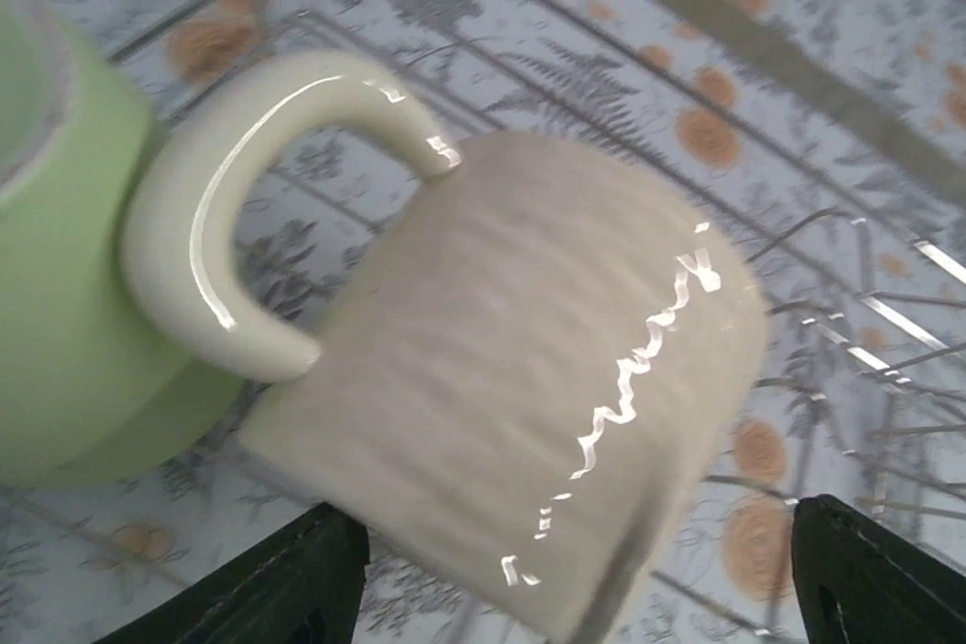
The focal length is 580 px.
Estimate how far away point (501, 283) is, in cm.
10.4
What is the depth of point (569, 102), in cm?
29.7
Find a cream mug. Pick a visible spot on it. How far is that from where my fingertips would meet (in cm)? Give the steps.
Where the fingertips would meet: pixel (577, 530), depth: about 9.5 cm
Cream mug: pixel (545, 328), depth: about 10.1 cm
Ahead = object depth - fingertip depth = 10.1 - 9.5 = 0.6 cm
Right of the fingertips: about -0.5 cm
Down from the fingertips: about -3.3 cm
Total distance = sqrt(ahead^2 + right^2 + down^2) = sqrt(0.6^2 + (-0.5)^2 + (-3.3)^2) = 3.4 cm
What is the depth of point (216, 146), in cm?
9.4
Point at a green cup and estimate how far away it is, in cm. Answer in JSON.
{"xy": [106, 396], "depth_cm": 10.8}
